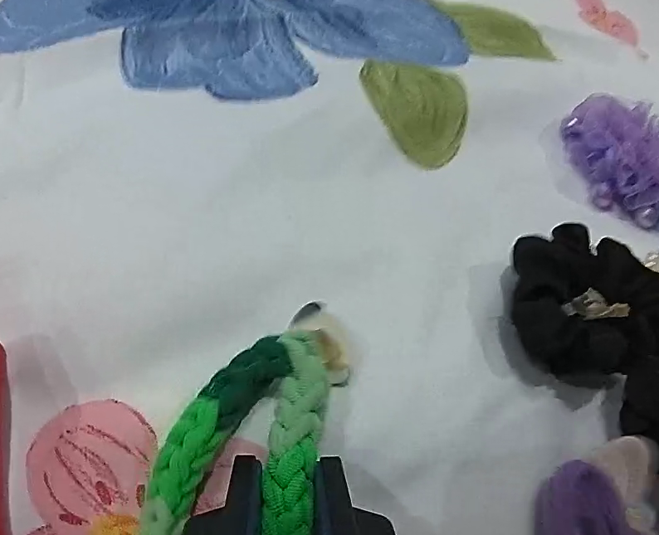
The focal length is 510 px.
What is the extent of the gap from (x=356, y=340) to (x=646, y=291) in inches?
3.76

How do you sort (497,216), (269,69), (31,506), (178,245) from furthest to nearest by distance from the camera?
1. (269,69)
2. (497,216)
3. (178,245)
4. (31,506)

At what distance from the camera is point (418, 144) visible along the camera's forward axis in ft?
0.65

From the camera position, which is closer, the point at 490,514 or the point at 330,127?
the point at 490,514

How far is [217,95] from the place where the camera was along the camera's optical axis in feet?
0.64

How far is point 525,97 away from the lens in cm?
24.0

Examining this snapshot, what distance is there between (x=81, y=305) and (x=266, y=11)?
18.1cm

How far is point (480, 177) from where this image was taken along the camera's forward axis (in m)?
0.20

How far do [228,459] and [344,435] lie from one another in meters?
0.03

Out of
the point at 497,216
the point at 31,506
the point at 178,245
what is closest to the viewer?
the point at 31,506

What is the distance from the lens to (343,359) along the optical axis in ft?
0.46

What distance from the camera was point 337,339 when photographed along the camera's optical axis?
5.72 inches

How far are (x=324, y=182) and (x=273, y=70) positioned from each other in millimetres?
70

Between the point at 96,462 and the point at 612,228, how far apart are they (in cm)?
21.8

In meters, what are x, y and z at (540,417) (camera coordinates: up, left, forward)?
(-0.043, -0.065, 0.142)

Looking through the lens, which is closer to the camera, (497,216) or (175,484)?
(175,484)

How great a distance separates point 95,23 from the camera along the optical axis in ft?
0.69

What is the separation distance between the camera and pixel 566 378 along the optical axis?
151 mm

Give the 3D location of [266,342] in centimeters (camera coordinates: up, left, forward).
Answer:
(-2.0, 1.7, 13.6)

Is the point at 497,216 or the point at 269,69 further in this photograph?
the point at 269,69

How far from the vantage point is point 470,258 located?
0.17m

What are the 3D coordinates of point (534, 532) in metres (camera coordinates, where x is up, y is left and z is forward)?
(-0.071, -0.060, 0.121)

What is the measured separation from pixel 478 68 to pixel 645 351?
0.557 feet
